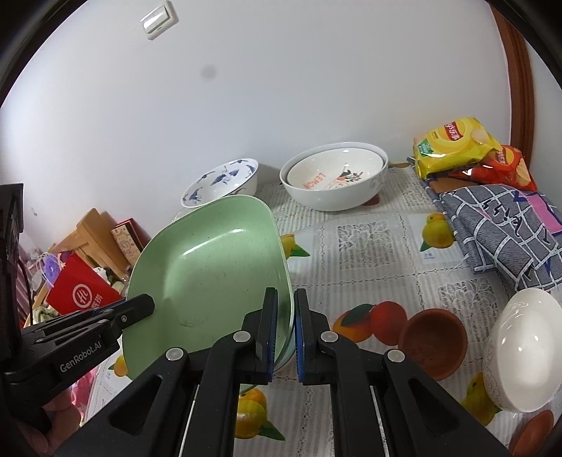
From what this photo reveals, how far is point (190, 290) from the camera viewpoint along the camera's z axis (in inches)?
6.05

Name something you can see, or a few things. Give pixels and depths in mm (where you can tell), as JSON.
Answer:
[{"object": "folded checked cloth", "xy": [498, 225]}, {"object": "white bowl", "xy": [519, 347]}, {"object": "small brown bowl", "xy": [433, 337], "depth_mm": 158}]

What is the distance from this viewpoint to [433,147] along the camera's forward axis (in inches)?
11.78

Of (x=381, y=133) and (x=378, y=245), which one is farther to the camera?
(x=381, y=133)

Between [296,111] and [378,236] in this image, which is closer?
[378,236]

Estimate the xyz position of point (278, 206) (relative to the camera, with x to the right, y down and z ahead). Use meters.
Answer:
(-0.015, -0.068, 0.431)

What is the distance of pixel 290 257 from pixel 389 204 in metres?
0.190

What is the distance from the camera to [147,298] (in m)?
0.142

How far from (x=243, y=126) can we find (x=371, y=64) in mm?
311

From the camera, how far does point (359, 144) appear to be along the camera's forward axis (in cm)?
39.3

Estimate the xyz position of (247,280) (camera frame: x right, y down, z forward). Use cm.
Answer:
(-2.5, 2.7, 14.3)

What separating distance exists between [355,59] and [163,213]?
0.699 m

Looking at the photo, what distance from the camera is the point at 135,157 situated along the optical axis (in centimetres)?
50.9

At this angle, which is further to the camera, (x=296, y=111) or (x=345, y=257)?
(x=296, y=111)

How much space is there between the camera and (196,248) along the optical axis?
0.176 meters

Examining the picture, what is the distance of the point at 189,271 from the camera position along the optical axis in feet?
0.542

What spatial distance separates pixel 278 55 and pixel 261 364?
18.87 inches

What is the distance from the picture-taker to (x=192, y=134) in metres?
0.457
